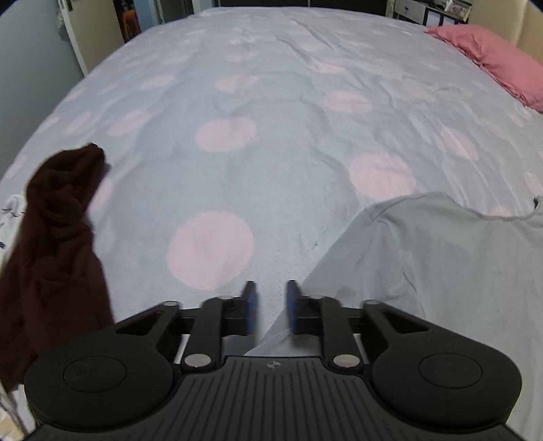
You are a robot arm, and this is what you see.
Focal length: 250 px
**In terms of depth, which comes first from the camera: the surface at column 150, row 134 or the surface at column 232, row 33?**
the surface at column 150, row 134

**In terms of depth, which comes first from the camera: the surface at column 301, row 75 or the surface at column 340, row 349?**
the surface at column 340, row 349

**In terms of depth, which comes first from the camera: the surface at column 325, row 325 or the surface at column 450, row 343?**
the surface at column 450, row 343

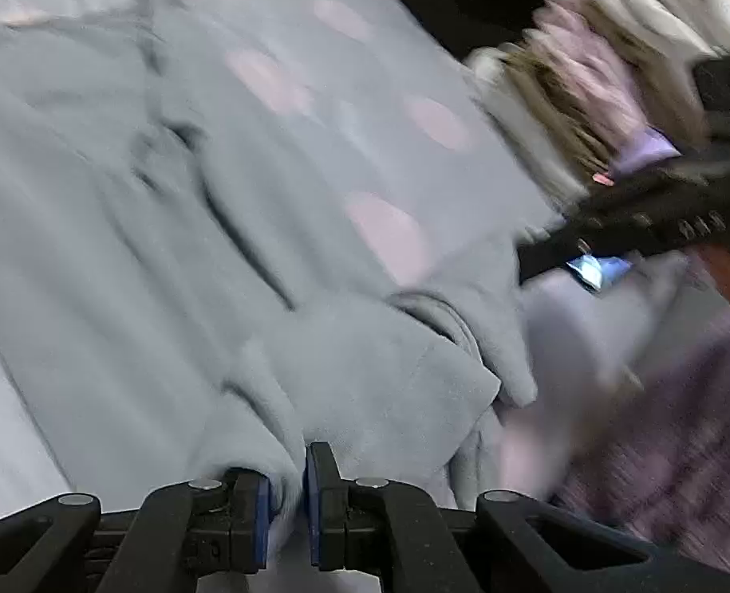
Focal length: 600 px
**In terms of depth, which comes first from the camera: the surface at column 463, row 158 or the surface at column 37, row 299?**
the surface at column 37, row 299

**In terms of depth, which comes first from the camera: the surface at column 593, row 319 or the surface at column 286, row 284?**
the surface at column 286, row 284

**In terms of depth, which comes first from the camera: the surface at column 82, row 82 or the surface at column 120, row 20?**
the surface at column 82, row 82

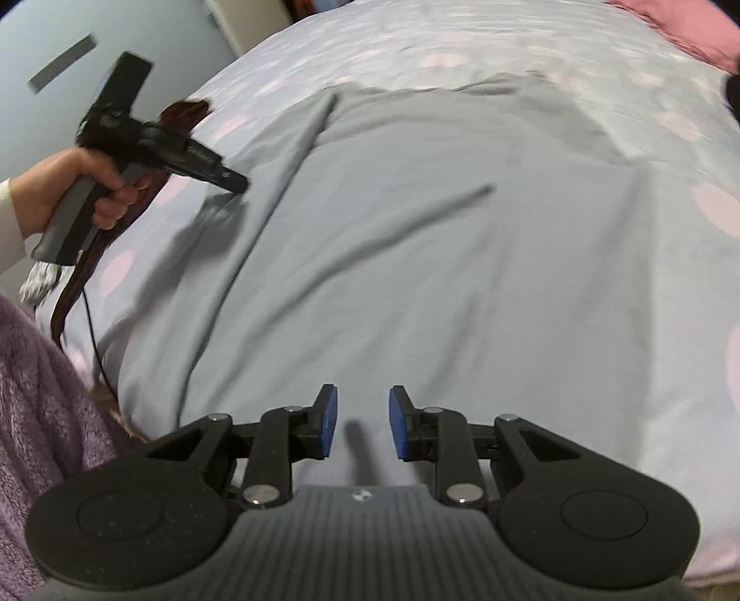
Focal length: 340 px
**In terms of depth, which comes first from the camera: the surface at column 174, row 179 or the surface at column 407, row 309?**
the surface at column 407, row 309

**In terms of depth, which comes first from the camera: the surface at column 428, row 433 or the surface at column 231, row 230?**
the surface at column 428, row 433

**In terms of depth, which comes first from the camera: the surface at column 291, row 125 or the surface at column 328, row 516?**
the surface at column 328, row 516

